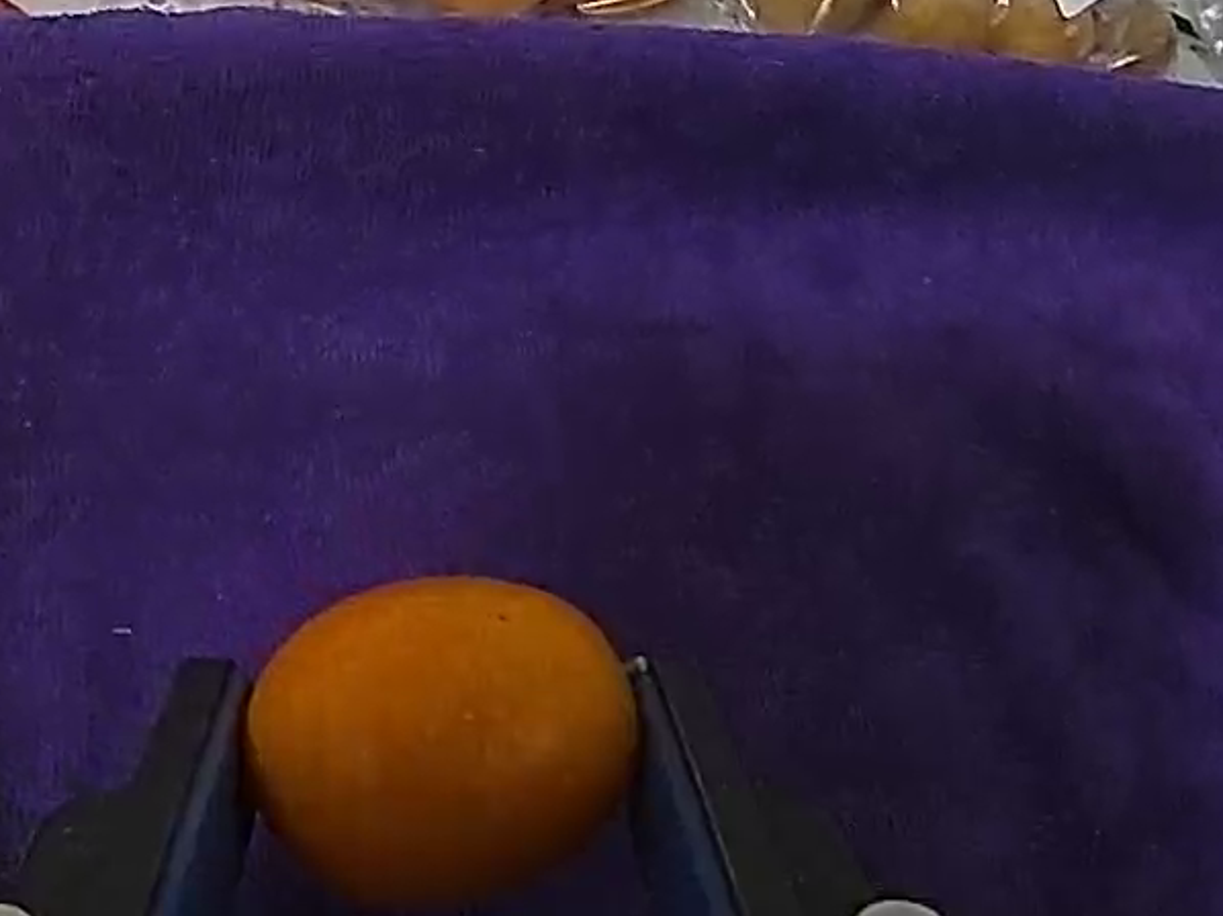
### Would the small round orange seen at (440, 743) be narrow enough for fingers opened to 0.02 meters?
No

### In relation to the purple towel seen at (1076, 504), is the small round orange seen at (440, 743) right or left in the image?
left

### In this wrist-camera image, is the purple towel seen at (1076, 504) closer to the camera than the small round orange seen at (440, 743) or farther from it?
farther

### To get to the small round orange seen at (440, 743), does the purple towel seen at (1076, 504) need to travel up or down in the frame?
down

